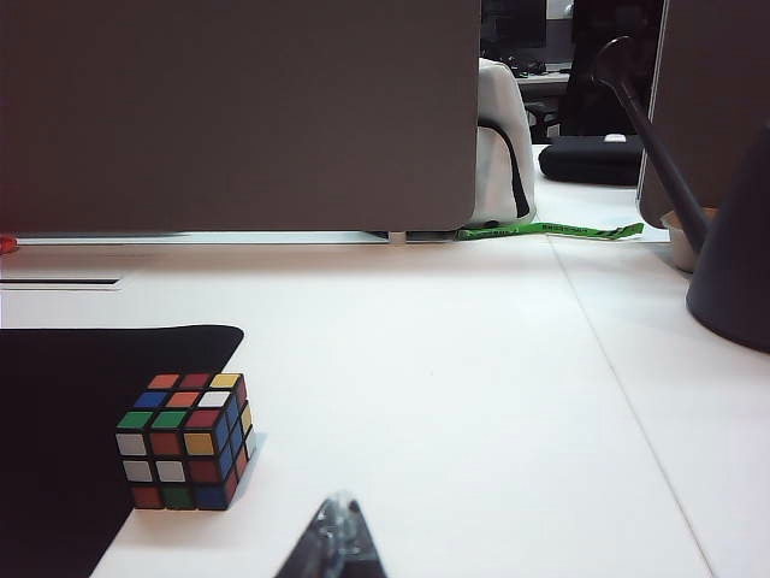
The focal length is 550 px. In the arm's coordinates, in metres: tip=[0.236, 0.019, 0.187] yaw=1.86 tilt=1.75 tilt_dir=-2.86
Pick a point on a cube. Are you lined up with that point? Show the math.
Cube: pixel (185, 438)
Where the gripper would land if lowered vertically: below the image
Offset right in the image ≈ -0.113 m
Offset up in the image ≈ 0.174 m
Image right, in the arm's axes = (cos(yaw), sin(yaw)) = (cos(1.86), sin(1.86)) = (-0.285, 0.958)
Image up, in the arm's axes = (-sin(yaw), cos(yaw)) = (-0.958, -0.285)
Move = offset right × image right + offset up × image up = -0.113 × (-0.285, 0.958) + 0.174 × (-0.958, -0.285) = (-0.134, -0.158) m
Target = tip + move = (0.236, 0.019) + (-0.134, -0.158) = (0.102, -0.139) m
Length of the move = √((-0.134)² + (-0.158)²) = 0.207 m
Lined up (within 0.02 m)? 0.207 ≥ 0.02, so no
